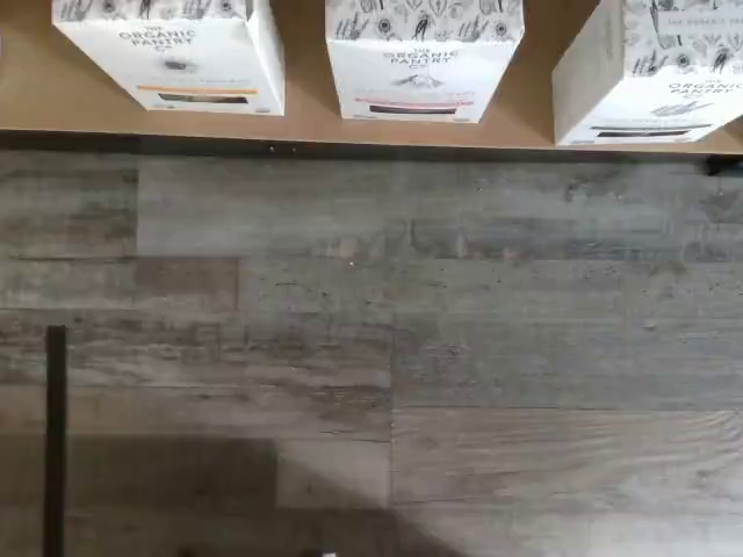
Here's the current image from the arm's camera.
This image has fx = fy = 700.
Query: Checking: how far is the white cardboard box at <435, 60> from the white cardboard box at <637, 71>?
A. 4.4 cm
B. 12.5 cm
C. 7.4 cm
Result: B
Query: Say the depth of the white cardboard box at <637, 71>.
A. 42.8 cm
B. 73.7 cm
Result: A
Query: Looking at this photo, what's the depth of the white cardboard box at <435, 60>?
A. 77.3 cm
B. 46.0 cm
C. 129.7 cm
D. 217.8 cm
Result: B
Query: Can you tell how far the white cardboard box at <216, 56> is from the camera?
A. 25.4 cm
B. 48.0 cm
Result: B
